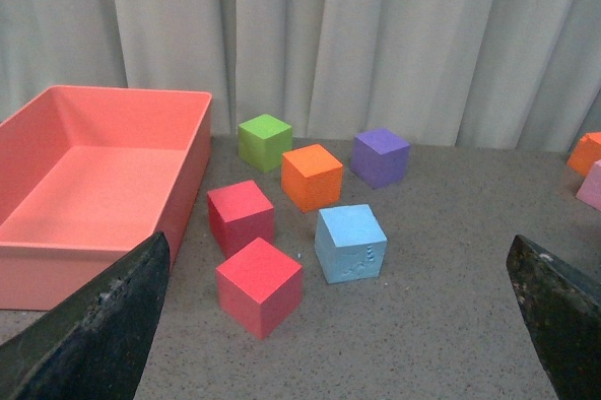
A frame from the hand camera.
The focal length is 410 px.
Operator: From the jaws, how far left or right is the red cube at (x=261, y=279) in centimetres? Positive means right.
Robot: -4.4
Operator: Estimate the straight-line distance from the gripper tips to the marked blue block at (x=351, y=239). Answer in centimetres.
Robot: 33.4
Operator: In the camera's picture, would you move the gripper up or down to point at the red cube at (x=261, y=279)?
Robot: down
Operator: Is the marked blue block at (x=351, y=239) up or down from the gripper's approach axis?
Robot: down
